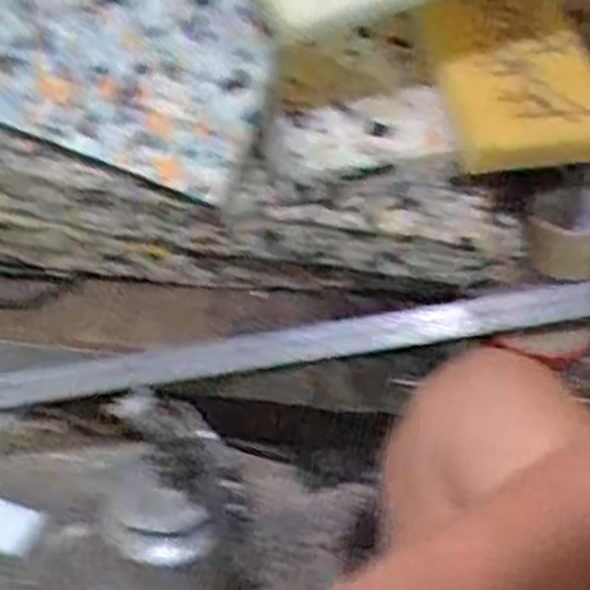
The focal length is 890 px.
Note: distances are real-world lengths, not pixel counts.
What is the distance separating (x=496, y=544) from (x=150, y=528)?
43.8cm

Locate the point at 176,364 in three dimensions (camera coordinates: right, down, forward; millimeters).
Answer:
(-100, 59, 755)

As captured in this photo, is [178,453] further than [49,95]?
No

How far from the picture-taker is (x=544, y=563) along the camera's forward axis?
0.314 meters

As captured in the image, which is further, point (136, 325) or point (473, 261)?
point (136, 325)

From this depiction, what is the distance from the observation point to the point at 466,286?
2.635ft

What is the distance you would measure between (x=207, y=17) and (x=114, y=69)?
0.095m

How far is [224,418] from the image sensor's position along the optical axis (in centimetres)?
88.2

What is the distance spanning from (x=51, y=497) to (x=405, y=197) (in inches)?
18.84

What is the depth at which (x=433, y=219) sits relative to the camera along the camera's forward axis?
0.762 meters

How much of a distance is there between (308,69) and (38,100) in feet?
0.765

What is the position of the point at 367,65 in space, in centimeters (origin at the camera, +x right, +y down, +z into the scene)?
(6.4, -20.5, 79.6)

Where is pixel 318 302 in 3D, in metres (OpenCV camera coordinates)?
(0.022, 0.007, 0.843)

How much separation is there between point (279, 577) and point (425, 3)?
550 millimetres

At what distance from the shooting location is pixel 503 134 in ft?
2.507

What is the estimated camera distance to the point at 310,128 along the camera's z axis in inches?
29.20

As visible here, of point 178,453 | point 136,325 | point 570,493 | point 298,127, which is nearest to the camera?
point 570,493

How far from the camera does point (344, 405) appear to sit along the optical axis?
0.764m

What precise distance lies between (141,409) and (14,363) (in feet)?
0.591

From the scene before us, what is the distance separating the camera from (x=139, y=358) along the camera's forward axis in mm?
760

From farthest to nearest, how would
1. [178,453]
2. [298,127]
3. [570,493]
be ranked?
[298,127] > [178,453] > [570,493]

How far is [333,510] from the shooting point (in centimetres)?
86.9

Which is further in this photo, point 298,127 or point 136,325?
point 136,325
